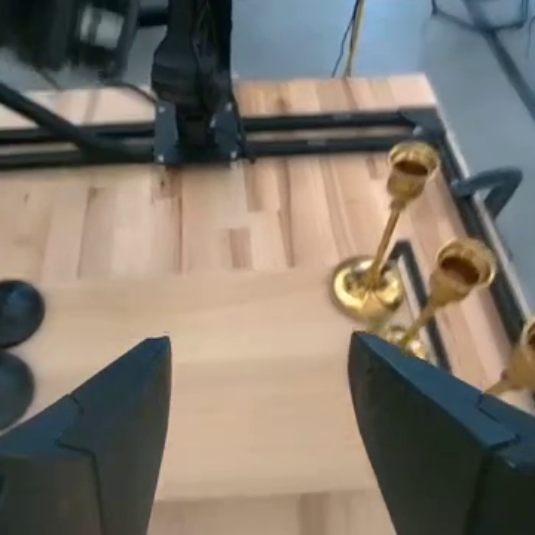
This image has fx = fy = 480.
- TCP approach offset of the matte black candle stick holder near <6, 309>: 28.5 cm
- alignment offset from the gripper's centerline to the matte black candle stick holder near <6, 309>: left 19.8 cm, down 12.5 cm
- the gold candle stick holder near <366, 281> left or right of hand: right
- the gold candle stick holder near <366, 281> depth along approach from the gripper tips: 30.2 cm
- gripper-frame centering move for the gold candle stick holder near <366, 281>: right 12.0 cm, down 10.5 cm
